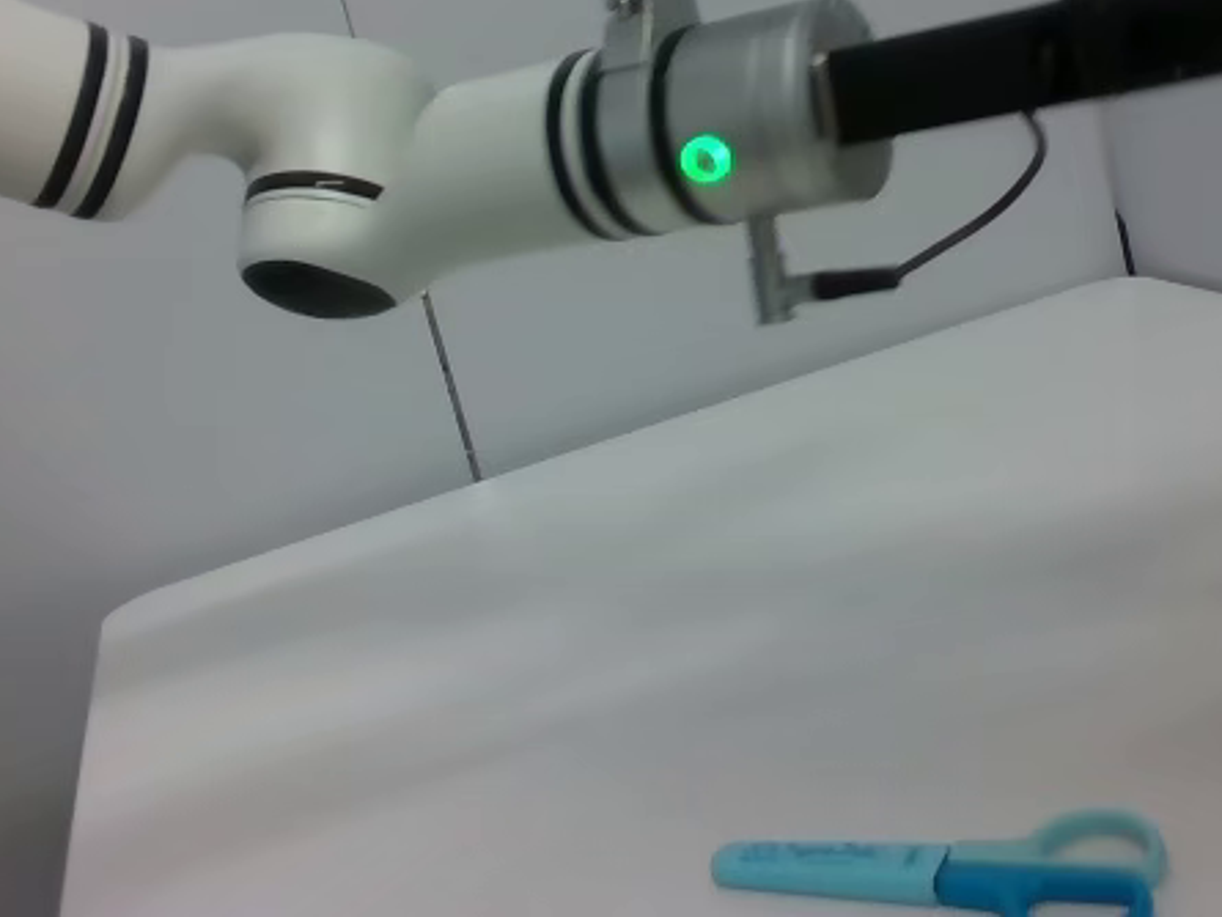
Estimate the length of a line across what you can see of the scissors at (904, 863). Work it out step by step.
Real size ≈ 12.2 cm
Endpoints: (712, 863), (1165, 863)
Size in the image = 1165 - 712 = 453 px
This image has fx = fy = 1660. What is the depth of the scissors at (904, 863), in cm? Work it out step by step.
Depth = focal length * real size / size in the image = 1660 * 12.2 / 453 = 44.7 cm
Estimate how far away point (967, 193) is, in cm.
95.6
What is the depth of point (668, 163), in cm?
48.4
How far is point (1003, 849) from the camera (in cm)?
43.8
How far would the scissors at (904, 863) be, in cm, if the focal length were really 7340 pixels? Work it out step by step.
Depth = focal length * real size / size in the image = 7340 * 12.2 / 453 = 197.7 cm
